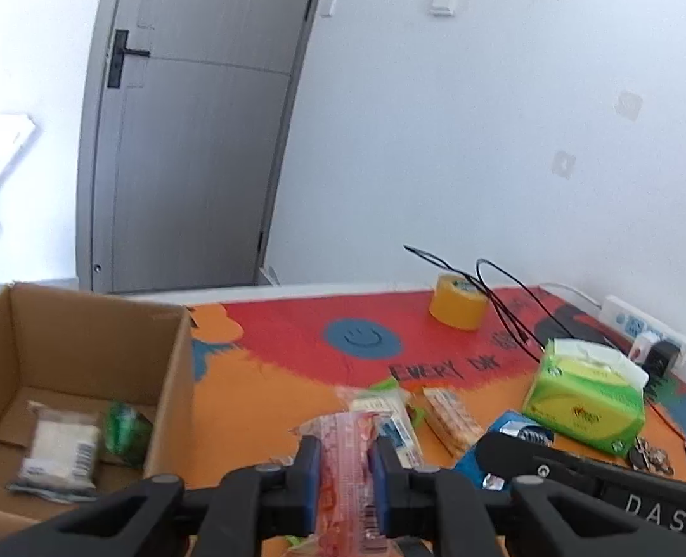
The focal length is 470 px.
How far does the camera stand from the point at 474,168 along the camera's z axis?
3.746ft

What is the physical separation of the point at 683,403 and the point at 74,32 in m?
2.055

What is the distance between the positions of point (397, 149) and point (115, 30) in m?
1.156

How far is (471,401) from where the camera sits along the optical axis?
1.595 feet

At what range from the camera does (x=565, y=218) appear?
0.925 meters

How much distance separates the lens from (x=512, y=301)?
80.4 centimetres

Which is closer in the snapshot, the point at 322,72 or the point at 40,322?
the point at 40,322

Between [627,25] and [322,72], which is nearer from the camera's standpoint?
[627,25]

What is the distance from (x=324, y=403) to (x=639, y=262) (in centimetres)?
69.7

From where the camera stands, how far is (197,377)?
42.5 centimetres

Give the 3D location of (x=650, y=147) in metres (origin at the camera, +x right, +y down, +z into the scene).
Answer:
(0.584, -0.271, 0.746)

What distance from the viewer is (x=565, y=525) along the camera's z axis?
2.70 inches

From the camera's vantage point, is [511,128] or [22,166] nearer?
[511,128]

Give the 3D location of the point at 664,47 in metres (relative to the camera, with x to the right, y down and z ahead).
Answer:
(0.618, -0.478, 0.684)

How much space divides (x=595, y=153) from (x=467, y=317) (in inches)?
20.25

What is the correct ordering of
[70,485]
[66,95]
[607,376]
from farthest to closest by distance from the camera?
[66,95]
[607,376]
[70,485]

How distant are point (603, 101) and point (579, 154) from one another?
0.132m

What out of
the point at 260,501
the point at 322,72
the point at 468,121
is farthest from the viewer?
the point at 322,72

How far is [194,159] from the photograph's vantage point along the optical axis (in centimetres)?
187.0

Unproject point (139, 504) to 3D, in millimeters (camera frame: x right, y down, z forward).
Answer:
(-42, 45, 81)

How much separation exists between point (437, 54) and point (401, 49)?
0.175 metres

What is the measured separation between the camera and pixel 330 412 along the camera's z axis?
424mm

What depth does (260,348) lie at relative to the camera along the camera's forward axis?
0.493m
